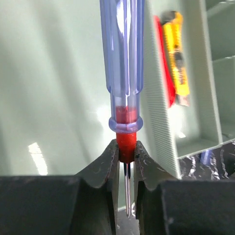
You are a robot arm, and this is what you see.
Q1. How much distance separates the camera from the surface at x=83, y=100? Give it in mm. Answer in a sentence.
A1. The camera sees the surface at x=83, y=100 at a depth of 199 millimetres.

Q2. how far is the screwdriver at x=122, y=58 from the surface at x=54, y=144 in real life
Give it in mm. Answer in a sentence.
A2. The surface at x=54, y=144 and the screwdriver at x=122, y=58 sit about 129 millimetres from each other.

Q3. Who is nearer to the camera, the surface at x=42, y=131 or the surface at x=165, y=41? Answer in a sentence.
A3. Checking the surface at x=42, y=131 against the surface at x=165, y=41, the one with less depth is the surface at x=42, y=131.

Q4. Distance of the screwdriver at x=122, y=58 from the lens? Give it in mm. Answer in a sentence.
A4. The screwdriver at x=122, y=58 appears at a camera distance of 99 millimetres.

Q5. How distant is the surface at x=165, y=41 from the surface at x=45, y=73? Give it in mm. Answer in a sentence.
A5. The surface at x=45, y=73 and the surface at x=165, y=41 sit about 189 millimetres from each other.

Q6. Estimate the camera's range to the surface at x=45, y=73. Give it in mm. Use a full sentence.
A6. The distance between the camera and the surface at x=45, y=73 comes out to 188 millimetres.

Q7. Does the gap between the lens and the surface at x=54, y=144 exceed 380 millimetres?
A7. no

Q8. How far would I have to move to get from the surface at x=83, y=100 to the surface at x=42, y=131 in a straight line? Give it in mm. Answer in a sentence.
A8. The segment joining the surface at x=83, y=100 and the surface at x=42, y=131 has a length of 50 millimetres.

